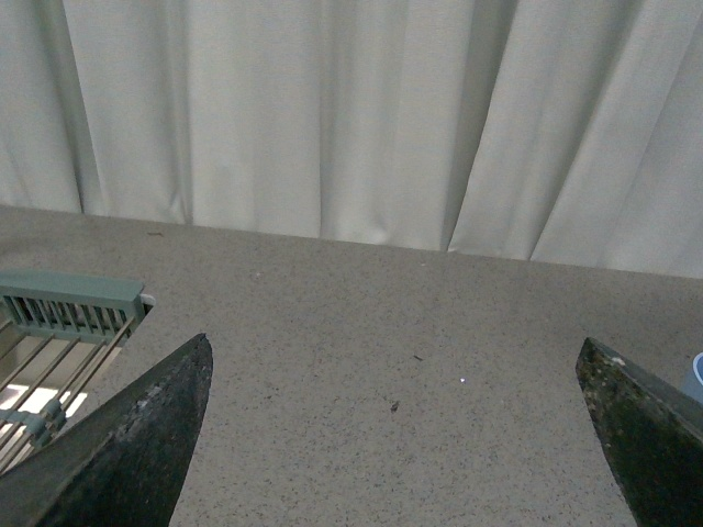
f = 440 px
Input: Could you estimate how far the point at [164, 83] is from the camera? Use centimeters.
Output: 60 centimeters.
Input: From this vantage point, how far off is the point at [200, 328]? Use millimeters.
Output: 503 millimeters.
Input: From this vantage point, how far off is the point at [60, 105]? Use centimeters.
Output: 62 centimeters.
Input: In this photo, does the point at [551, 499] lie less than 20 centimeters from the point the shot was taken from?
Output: No.
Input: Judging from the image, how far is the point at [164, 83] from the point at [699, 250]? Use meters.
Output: 0.80 meters.
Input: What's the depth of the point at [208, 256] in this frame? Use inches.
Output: 25 inches.
